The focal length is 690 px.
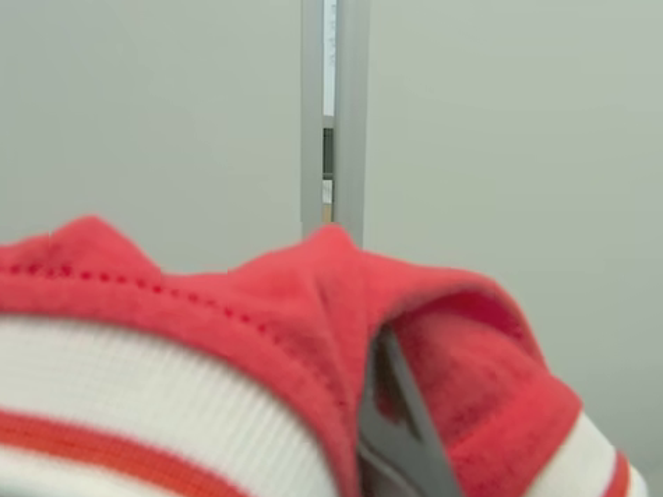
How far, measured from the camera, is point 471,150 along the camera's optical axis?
916 mm

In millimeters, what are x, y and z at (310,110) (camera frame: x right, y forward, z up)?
(-23, 793, 157)

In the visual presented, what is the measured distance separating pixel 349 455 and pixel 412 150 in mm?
821

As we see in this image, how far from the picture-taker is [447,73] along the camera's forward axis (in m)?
0.882

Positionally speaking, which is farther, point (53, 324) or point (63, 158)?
point (63, 158)

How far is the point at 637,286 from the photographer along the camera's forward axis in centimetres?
111.4

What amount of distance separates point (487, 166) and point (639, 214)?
331 mm

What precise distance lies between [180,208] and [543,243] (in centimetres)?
54.4

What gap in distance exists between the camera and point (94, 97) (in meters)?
0.668

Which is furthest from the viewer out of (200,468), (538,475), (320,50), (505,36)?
(505,36)

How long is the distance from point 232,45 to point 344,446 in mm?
720

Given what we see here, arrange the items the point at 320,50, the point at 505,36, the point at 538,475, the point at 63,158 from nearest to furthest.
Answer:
the point at 538,475, the point at 63,158, the point at 320,50, the point at 505,36

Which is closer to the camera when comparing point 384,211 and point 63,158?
point 63,158

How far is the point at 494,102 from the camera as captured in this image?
0.926 m

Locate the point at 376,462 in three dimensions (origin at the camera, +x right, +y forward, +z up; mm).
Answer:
(5, 70, -22)

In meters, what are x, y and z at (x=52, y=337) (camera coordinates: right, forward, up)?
(-0.026, 0.061, -0.008)

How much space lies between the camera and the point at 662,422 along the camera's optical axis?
46.88 inches

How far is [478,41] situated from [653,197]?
0.431m

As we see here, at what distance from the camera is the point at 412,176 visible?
2.862 feet

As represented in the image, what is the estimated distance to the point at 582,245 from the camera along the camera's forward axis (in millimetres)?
1038

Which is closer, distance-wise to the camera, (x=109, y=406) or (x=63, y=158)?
(x=109, y=406)

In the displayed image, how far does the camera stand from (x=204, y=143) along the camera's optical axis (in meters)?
0.731

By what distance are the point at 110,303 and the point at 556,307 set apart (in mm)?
1030
